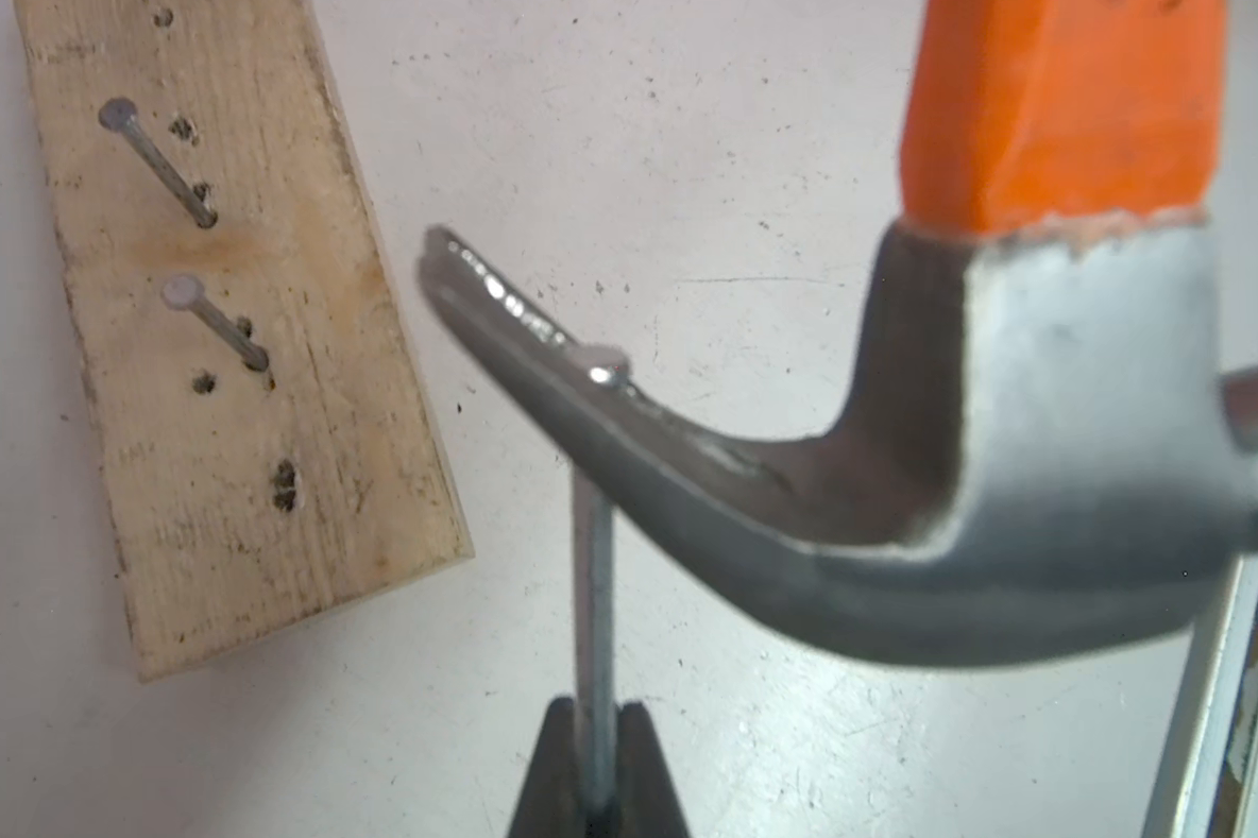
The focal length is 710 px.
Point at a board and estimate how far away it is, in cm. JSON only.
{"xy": [276, 479], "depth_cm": 17.9}
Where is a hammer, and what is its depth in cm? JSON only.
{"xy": [1034, 489], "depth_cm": 5.8}
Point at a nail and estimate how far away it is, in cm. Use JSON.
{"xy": [120, 117], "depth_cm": 15.4}
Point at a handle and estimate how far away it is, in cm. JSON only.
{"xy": [1069, 60], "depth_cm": 5.3}
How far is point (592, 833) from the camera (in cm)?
7.4
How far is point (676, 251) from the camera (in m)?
0.249
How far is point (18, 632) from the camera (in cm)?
19.8
